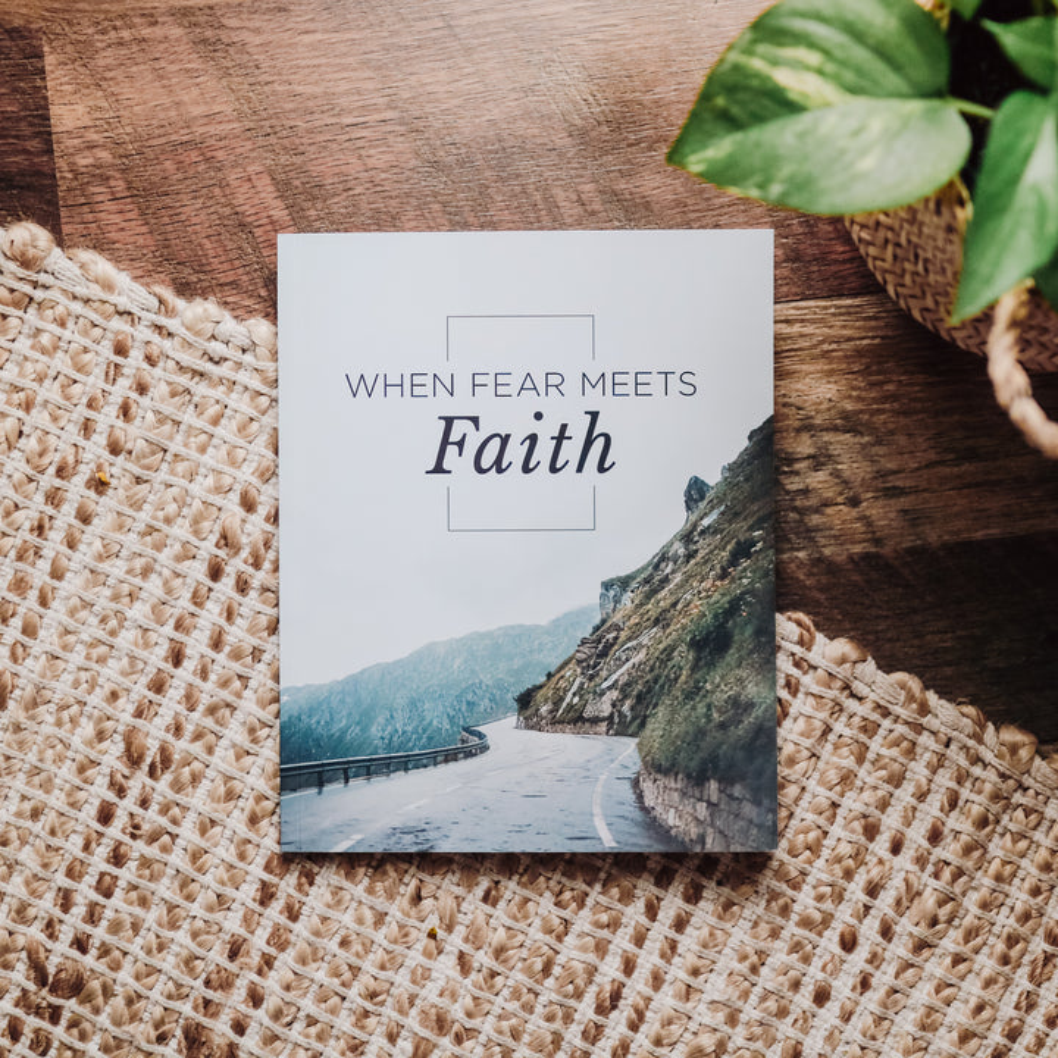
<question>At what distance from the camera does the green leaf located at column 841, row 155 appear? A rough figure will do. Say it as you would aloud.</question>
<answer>Nineteen inches.</answer>
